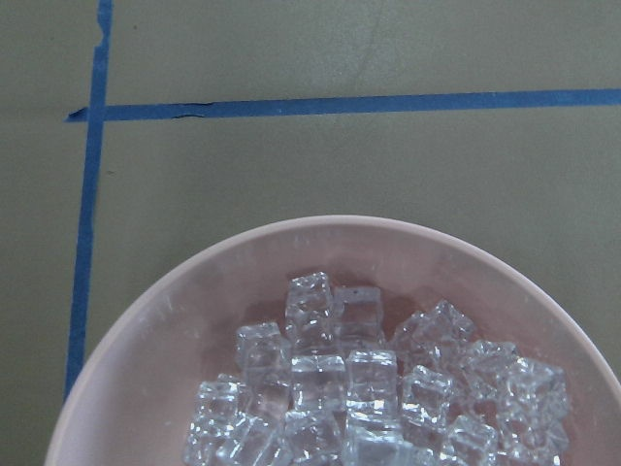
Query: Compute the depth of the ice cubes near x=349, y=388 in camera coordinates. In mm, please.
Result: 208 mm or so.
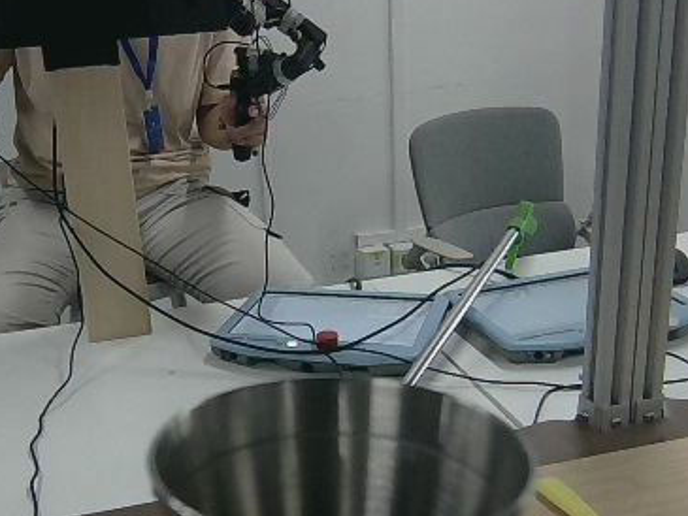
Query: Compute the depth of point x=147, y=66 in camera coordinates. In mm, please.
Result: 1591 mm or so.
